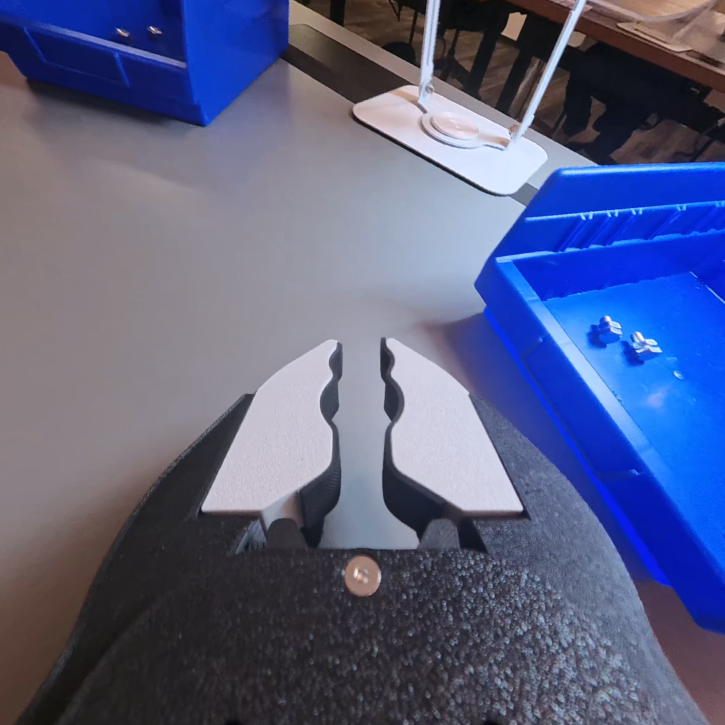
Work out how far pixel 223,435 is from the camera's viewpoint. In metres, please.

That's 0.080 m.

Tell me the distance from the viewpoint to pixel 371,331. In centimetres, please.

Somewhere near 21.8 cm.

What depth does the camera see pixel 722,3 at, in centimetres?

It's roughly 94.7 cm from the lens.

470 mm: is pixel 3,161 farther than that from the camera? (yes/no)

No

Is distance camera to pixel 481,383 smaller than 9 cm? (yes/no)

No

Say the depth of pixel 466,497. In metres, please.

Approximately 0.065 m.

